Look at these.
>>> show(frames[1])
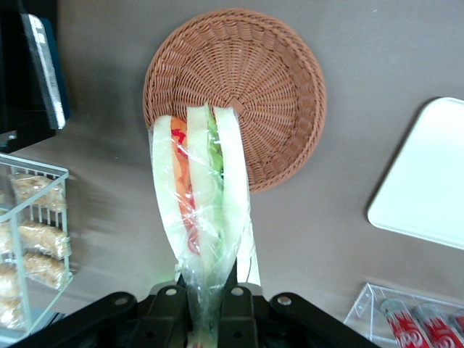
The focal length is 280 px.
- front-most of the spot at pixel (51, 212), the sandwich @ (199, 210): The sandwich @ (199, 210).
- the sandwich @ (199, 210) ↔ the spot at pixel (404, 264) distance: 24.9 inches.
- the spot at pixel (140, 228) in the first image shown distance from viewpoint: 24.8 inches.
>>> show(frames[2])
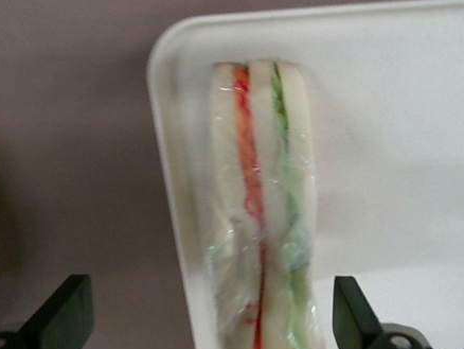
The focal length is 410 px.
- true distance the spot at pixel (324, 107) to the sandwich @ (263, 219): 2.9 inches.
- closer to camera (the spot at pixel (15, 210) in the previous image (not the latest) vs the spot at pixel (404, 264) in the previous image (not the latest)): The spot at pixel (15, 210) in the previous image (not the latest).
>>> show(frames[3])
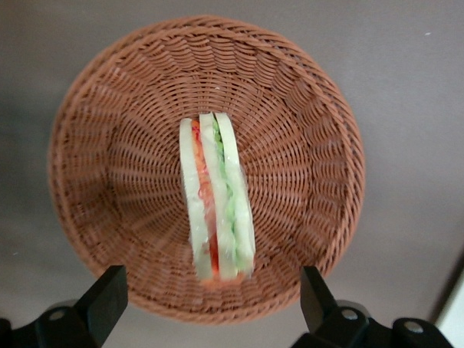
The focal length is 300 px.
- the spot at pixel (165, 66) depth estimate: 11.1 inches.
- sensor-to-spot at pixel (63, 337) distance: 3.6 inches.
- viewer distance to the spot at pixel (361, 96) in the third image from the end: 18.6 inches.
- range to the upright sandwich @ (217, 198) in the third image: 9.4 inches.
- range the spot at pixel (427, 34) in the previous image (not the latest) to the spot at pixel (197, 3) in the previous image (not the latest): 4.7 inches.
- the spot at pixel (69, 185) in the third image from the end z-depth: 23.5 inches.
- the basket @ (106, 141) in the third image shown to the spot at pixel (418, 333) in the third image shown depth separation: 8.7 inches.
